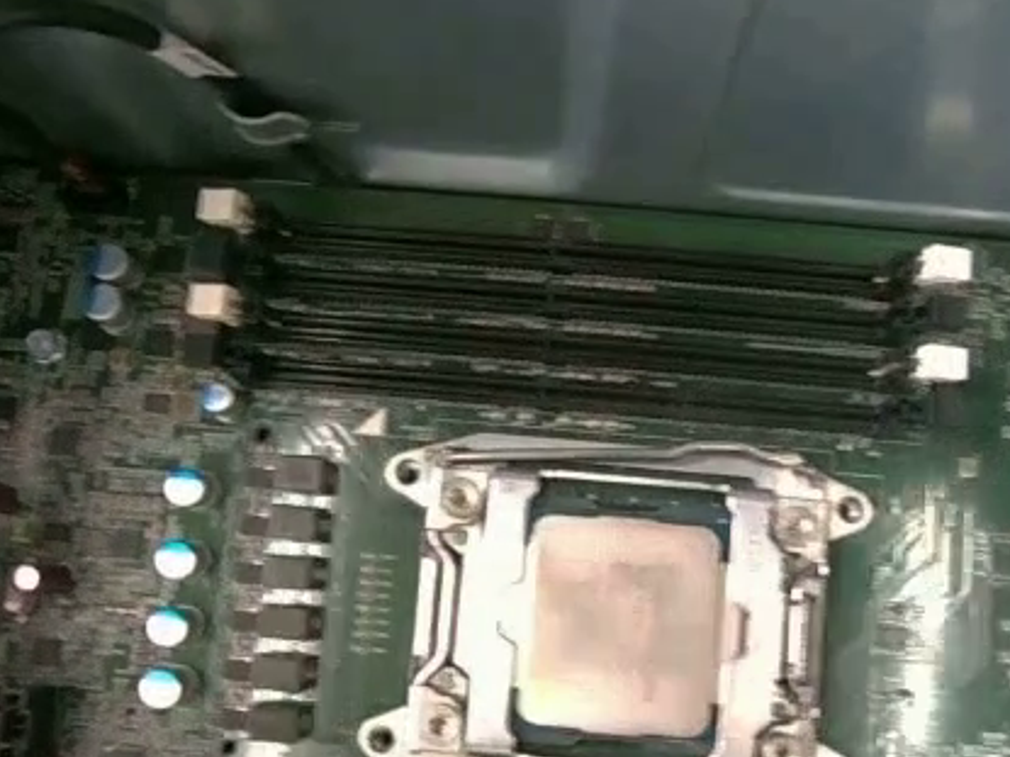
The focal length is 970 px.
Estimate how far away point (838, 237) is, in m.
0.209
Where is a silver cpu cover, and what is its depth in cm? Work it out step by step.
Position in the image: (643, 631)
Opposite edges: (416, 615), (819, 637)
Apparent size = sqrt((819 - 416)^2 + (637 - 615)^2) = 404 px
Physical size ≈ 8.3 cm
Depth = focal length * physical size / apparent size = 970 * 8.3 / 404 = 19.9 cm
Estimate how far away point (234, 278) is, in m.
0.195
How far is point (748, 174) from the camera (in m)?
0.197
